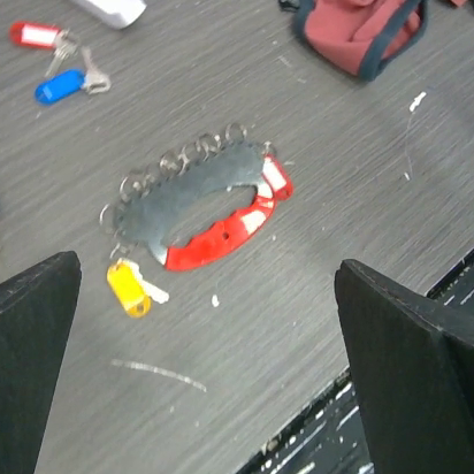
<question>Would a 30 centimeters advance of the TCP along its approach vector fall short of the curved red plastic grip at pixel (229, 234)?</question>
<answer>no</answer>
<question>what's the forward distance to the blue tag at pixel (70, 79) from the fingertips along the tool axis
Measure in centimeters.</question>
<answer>approximately 28 centimeters</answer>
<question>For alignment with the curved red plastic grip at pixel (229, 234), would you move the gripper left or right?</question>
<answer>right</answer>
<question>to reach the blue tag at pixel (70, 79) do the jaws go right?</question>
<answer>no</answer>
